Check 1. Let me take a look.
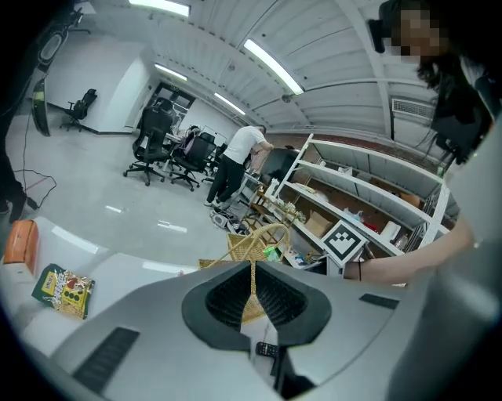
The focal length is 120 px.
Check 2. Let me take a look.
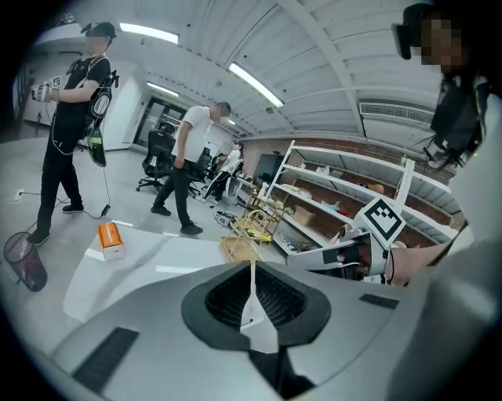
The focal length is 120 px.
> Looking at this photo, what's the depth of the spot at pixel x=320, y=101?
1.69 metres.
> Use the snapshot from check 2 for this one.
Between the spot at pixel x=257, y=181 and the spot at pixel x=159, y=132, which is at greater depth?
The spot at pixel x=257, y=181.
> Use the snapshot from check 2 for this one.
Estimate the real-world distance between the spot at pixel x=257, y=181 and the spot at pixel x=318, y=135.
1.92 metres.
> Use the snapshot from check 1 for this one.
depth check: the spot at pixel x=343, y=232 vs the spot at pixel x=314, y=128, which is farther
The spot at pixel x=314, y=128.
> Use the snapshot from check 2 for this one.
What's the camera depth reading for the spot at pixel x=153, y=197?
1.58 metres.
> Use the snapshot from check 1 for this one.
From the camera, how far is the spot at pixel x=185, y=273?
0.36 metres.
